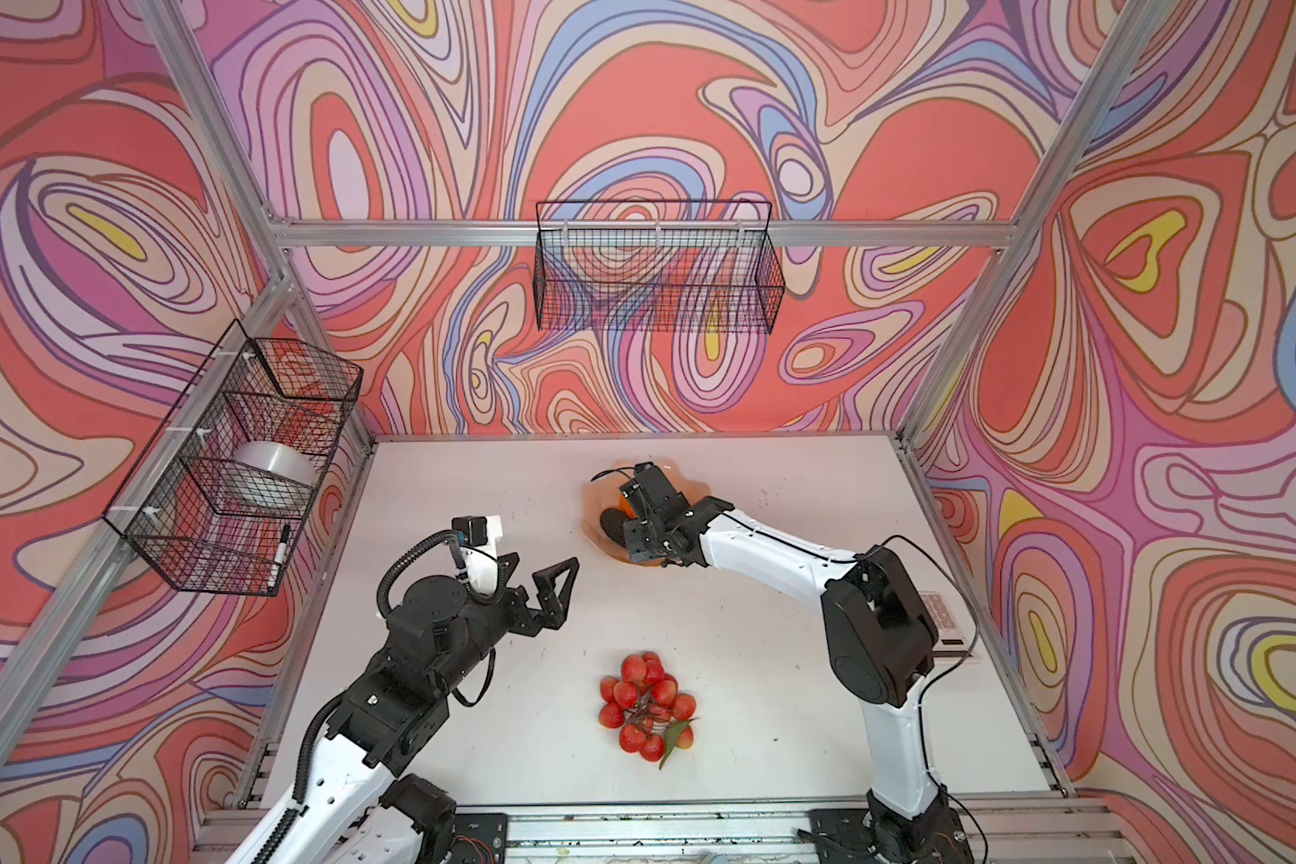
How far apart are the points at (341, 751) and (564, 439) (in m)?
0.87
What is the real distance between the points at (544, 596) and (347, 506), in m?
0.73
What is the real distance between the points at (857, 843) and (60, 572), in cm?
97.4
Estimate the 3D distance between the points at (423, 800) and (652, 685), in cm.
33.5
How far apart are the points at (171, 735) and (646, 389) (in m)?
0.94
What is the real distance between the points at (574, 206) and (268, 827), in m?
0.89
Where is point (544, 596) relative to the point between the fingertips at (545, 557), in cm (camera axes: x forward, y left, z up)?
-9.7, -1.1, -3.1
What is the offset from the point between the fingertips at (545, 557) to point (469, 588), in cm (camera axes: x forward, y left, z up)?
-10.9, 6.7, -1.9
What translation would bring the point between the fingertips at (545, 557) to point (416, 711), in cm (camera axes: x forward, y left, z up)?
-20.4, 9.2, -11.5
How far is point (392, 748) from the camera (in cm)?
49.5
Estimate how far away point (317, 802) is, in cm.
46.1
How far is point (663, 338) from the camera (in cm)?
111.5
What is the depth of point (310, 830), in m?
0.45
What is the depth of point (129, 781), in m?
0.65
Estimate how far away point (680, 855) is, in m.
0.74
